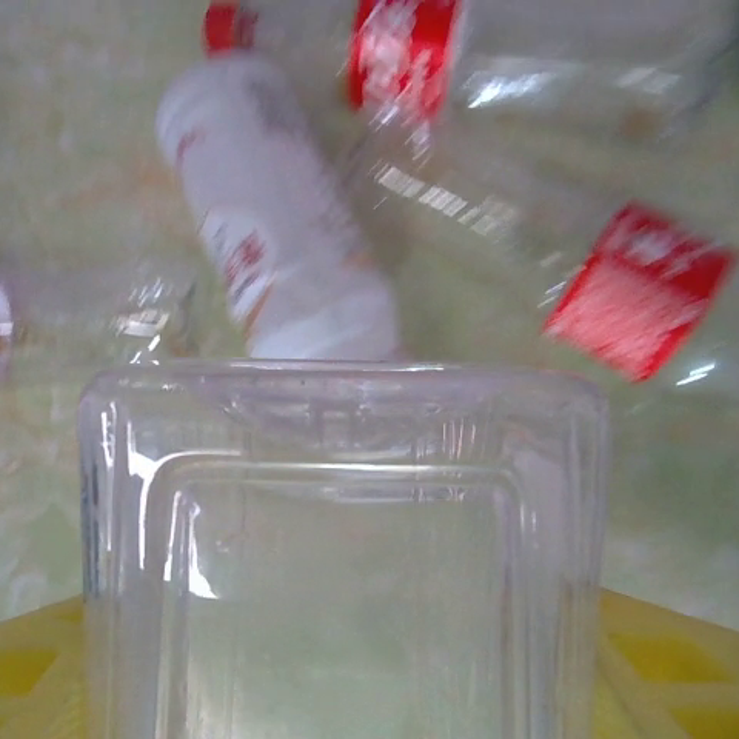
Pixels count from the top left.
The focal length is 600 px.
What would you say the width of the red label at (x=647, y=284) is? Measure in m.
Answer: 0.045 m
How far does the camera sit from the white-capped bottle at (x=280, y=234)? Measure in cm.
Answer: 24.3 cm
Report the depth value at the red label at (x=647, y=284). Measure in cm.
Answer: 22.2 cm
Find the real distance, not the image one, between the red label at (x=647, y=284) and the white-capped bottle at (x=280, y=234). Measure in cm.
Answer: 14.1 cm
